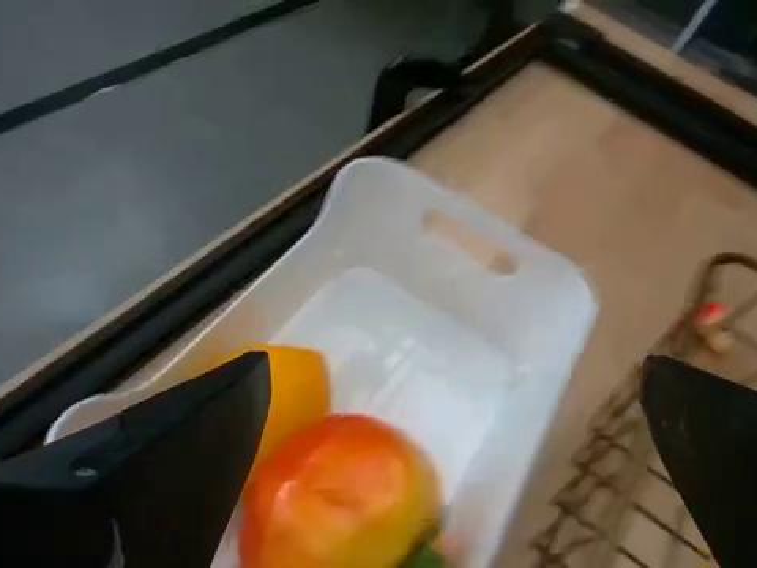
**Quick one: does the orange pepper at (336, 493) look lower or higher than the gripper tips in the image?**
In the image, the orange pepper at (336, 493) appears lower than the gripper tips.

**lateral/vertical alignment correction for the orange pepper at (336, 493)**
The offset is 36 mm left and 69 mm down.

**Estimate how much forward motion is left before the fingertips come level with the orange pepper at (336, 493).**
It's 42 mm.

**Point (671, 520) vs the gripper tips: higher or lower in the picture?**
Point (671, 520) is lower in the picture.

